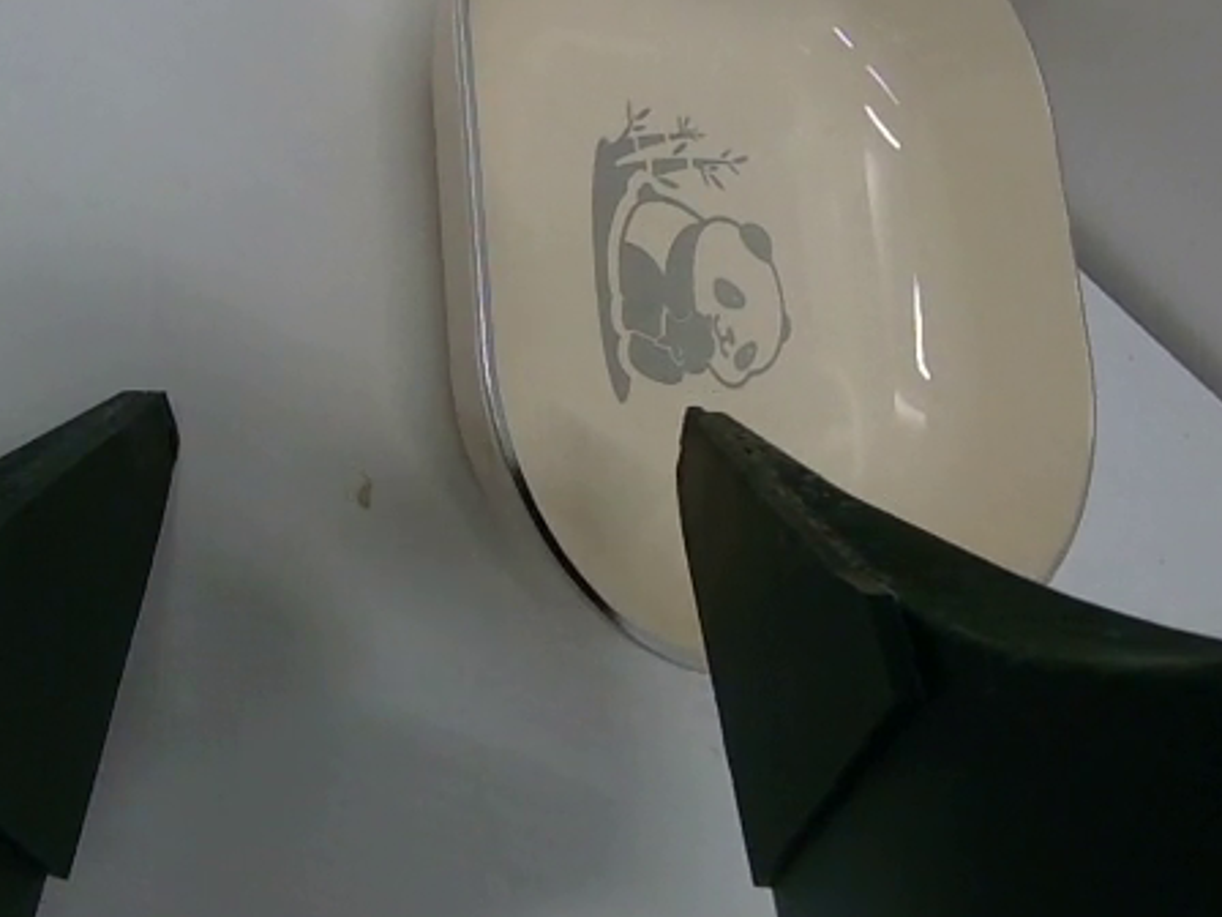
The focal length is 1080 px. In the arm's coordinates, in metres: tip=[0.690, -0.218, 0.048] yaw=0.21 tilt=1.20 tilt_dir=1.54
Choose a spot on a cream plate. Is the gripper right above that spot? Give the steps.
Cream plate: at (751, 186)
Where the gripper would land: (345, 448)
Offset right in the image ≈ 0.084 m
Offset up in the image ≈ 0.059 m
Image right, in the arm's axes = (cos(yaw), sin(yaw)) = (cos(0.21), sin(0.21)) = (0.978, 0.208)
Image up, in the arm's axes = (-sin(yaw), cos(yaw)) = (-0.208, 0.978)
Move = offset right × image right + offset up × image up = 0.084 × (0.978, 0.208) + 0.059 × (-0.208, 0.978) = (0.070, 0.075) m
Goal = tip + move = (0.690, -0.218) + (0.070, 0.075) = (0.760, -0.143) m
Distance to move = √(0.070² + 0.075²) = 0.103 m
Lined up (within 0.02 m)? 0.103 ≥ 0.02, so no
